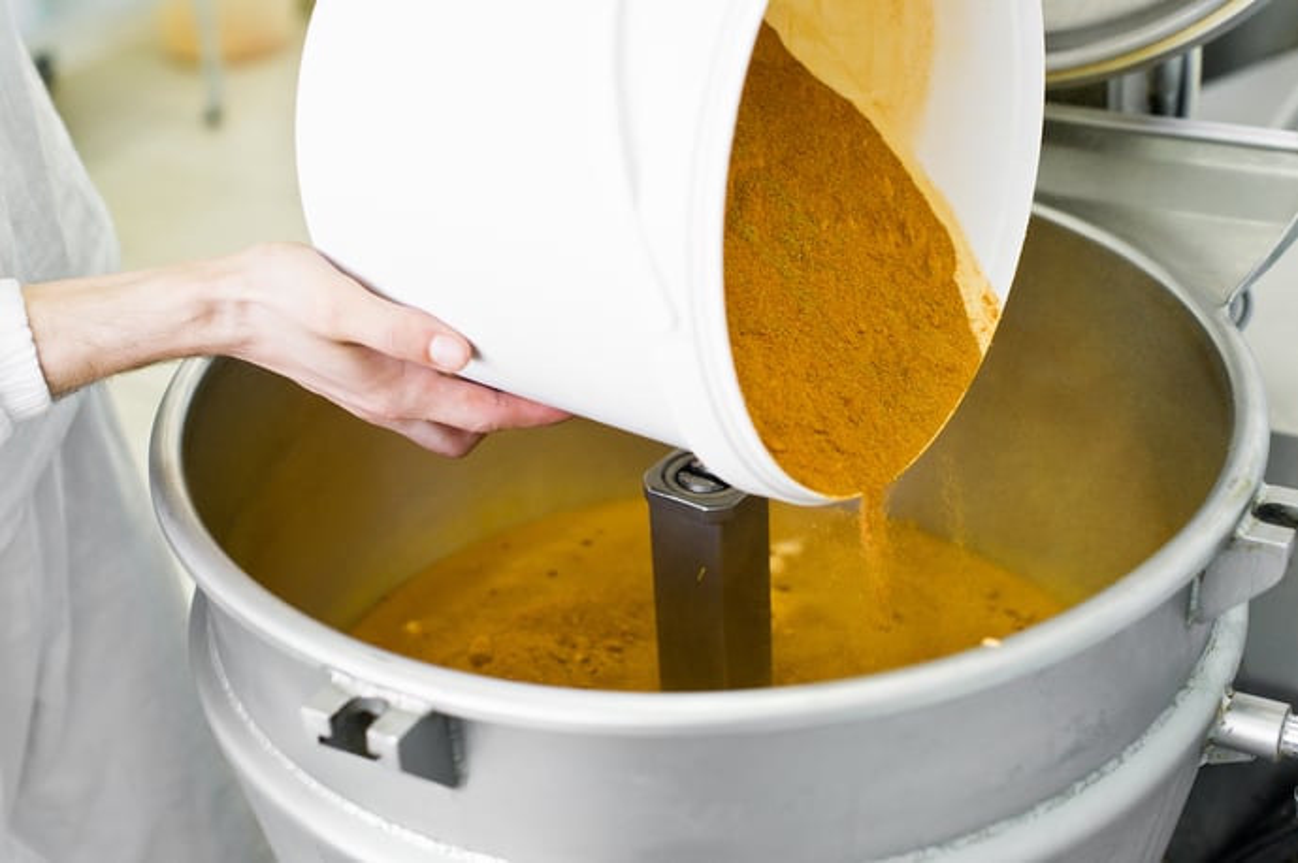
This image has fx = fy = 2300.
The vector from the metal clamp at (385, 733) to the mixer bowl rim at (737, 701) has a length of 18.1cm.
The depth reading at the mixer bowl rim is 116.7cm.
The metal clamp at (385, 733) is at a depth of 117.7cm.
